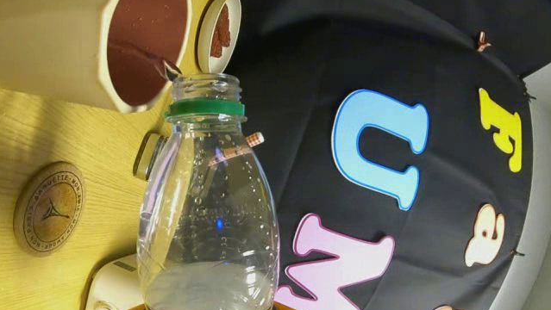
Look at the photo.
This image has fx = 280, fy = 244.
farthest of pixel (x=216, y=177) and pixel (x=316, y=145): Pixel (x=316, y=145).
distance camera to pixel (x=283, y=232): 25.7 inches.
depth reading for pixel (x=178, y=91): 4.0 inches.
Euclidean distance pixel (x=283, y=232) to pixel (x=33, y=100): 23.7 inches.
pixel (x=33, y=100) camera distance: 5.8 inches.
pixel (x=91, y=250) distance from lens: 10.3 inches.
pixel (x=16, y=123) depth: 5.3 inches.
